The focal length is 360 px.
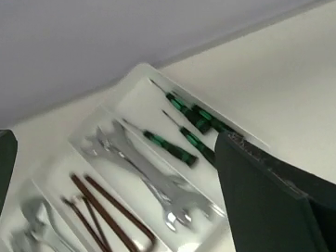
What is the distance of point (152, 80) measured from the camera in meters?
0.611

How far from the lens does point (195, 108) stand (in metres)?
0.564

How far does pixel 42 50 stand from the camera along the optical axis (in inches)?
21.73

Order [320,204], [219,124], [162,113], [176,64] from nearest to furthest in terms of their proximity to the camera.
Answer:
[320,204] → [219,124] → [162,113] → [176,64]

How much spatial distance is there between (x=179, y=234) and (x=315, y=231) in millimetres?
435

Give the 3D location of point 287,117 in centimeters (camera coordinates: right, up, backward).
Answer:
(16.7, 1.3, -53.1)

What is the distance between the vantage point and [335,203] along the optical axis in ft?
0.261

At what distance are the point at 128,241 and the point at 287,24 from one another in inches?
16.44

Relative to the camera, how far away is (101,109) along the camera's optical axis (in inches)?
23.93

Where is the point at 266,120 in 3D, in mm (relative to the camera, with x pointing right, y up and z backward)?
(139, 10, -539)

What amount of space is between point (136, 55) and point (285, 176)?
21.26 inches

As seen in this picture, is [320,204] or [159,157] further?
[159,157]

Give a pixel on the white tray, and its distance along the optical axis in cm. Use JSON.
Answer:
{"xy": [140, 69], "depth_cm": 61.2}

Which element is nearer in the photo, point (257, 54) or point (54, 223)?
point (54, 223)

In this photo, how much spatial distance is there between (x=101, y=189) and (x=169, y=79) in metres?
0.209

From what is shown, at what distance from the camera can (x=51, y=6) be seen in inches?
19.23

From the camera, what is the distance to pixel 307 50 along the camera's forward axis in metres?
0.569

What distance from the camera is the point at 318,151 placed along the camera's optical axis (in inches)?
19.71
